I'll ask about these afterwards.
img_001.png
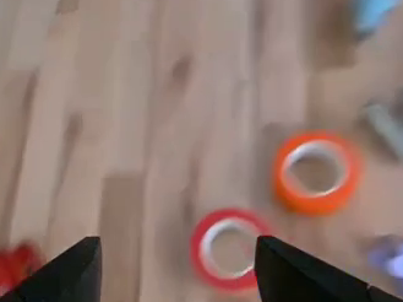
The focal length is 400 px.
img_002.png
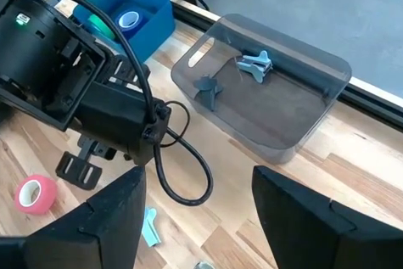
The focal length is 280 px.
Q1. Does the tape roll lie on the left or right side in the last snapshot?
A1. left

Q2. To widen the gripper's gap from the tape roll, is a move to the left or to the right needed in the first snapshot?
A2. left

